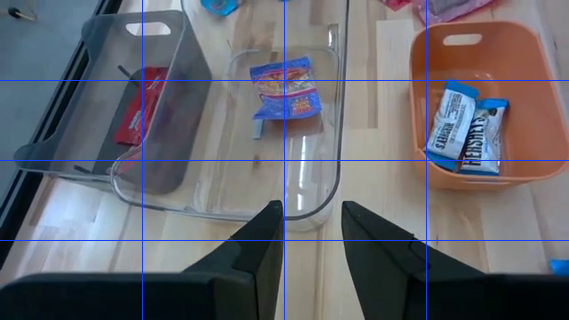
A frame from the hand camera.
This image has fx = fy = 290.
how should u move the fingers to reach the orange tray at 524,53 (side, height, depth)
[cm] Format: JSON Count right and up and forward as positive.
{"right_cm": 20.3, "up_cm": 6.0, "forward_cm": 17.9}

